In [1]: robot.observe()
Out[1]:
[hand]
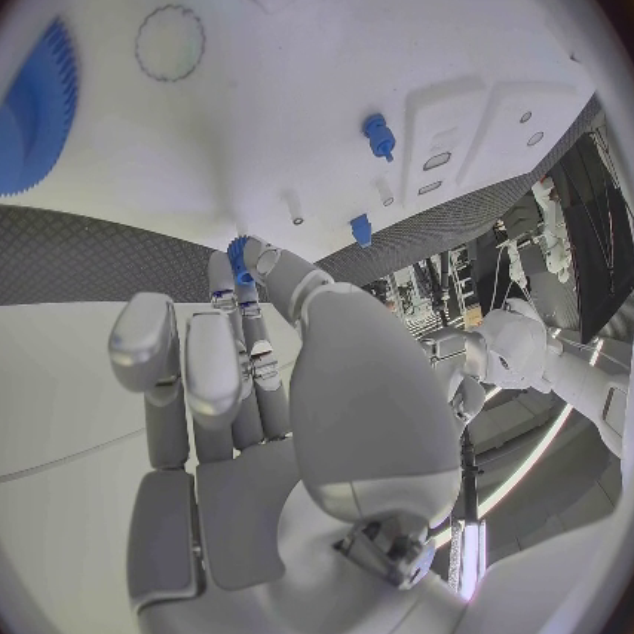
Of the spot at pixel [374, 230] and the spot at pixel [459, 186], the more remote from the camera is the spot at pixel [374, 230].
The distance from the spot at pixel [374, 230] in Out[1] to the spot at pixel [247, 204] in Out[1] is 0.182 meters.
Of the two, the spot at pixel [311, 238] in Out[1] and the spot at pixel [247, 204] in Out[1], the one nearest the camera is the spot at pixel [247, 204] in Out[1].
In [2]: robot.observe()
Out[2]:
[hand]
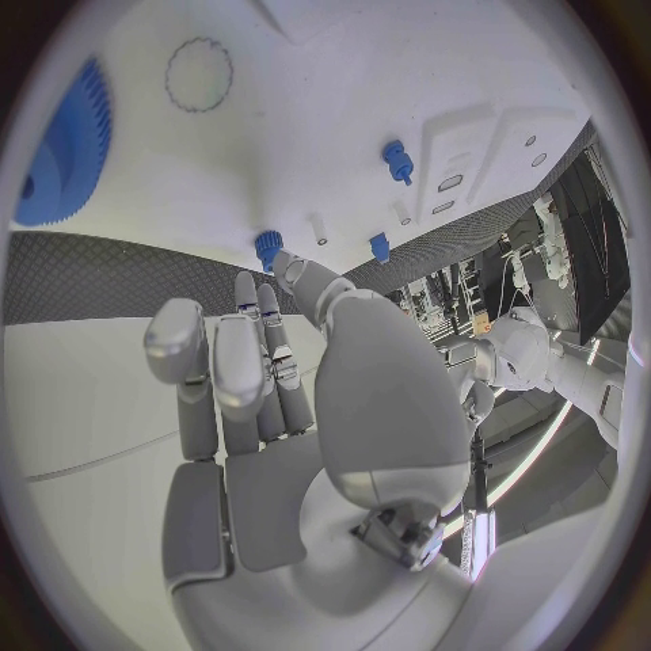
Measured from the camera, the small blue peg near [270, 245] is 0.130 meters away.
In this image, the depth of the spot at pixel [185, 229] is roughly 0.096 meters.
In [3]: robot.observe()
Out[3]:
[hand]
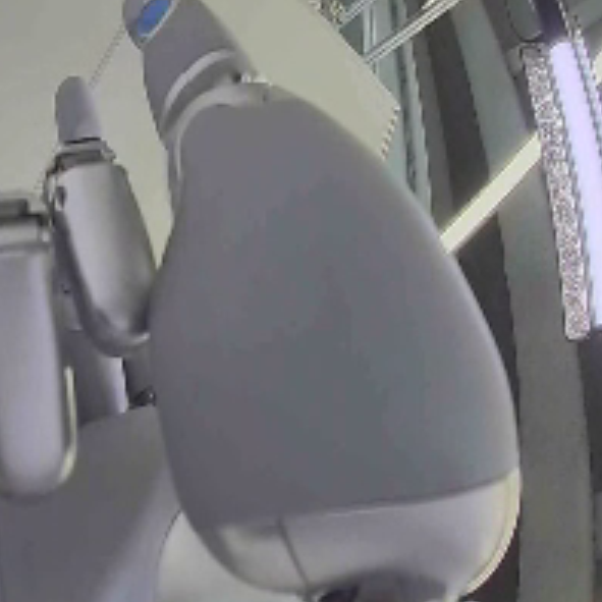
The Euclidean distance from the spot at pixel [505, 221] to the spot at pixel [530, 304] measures 0.465 meters.
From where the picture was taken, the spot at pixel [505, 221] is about 2.438 meters away.
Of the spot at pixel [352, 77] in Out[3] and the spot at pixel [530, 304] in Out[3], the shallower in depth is the spot at pixel [352, 77] in Out[3].
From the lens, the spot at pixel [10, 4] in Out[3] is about 0.608 meters away.
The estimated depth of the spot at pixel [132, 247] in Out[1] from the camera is 0.115 meters.
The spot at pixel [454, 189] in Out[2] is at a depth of 0.123 meters.
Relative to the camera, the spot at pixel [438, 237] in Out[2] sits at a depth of 0.257 meters.
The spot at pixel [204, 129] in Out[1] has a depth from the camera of 0.066 meters.
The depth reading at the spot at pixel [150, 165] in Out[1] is 0.066 meters.
